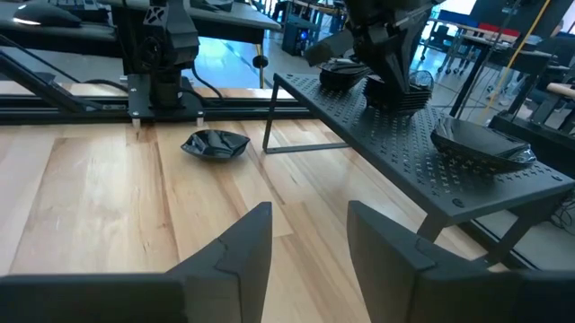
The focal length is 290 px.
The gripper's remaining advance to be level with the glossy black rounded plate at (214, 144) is 13.3 inches.
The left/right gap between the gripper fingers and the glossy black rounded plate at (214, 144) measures 4.7 inches left.
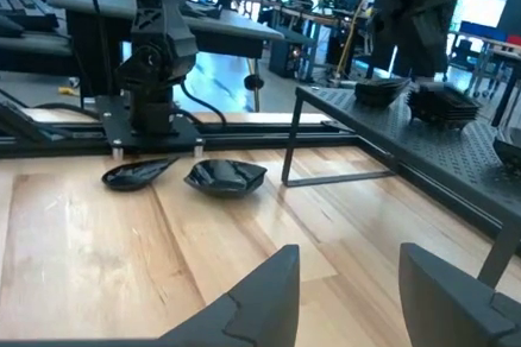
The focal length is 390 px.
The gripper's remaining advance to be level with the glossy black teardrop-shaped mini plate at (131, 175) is 13.5 inches.
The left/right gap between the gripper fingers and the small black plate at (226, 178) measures 4.8 inches left.
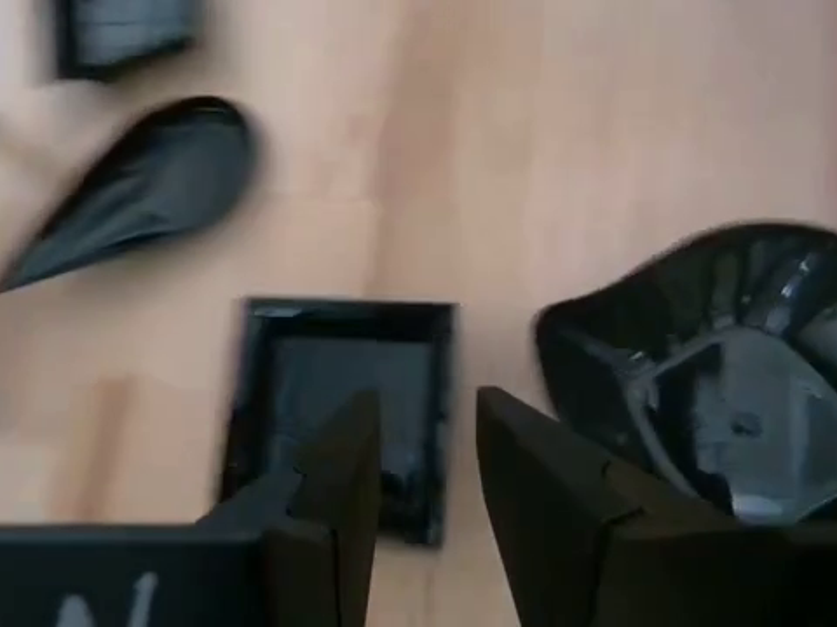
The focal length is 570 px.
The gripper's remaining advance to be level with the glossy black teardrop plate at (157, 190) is 3.5 inches.
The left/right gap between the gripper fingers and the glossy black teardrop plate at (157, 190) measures 3.3 inches left.
